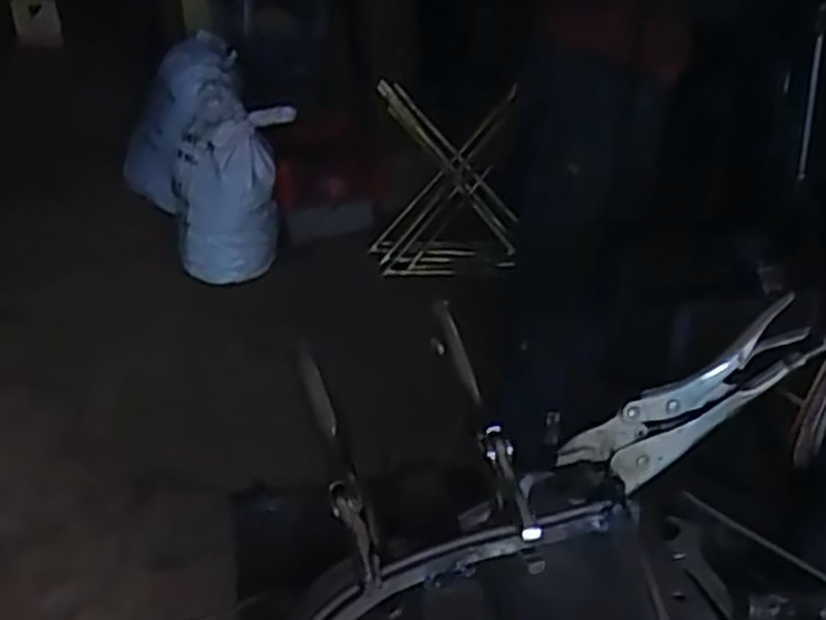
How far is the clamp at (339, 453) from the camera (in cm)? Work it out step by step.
Edges: (297, 350), (378, 587)
Physical size ≈ 13.1 cm
Size in the image = √((378 − 297)² + (587 − 350)²) = 250 px
Focal length ≈ 870 px
Distance from the camera = focal length × physical size / size in the image = 870 × 13.1 / 250 = 45.6 cm
